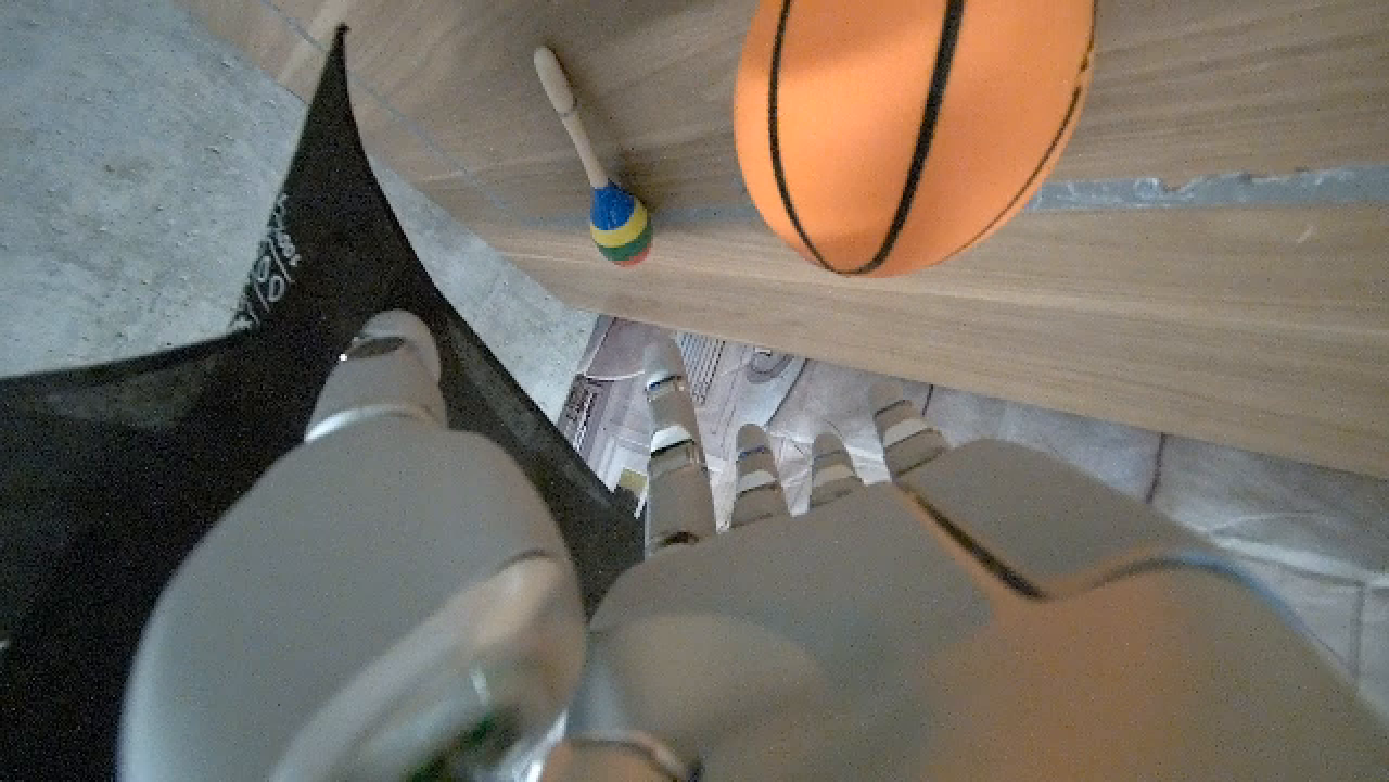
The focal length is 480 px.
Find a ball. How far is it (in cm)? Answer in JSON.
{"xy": [908, 98], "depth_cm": 14.3}
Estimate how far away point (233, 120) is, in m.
0.637
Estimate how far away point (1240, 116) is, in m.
0.187
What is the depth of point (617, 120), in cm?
36.6
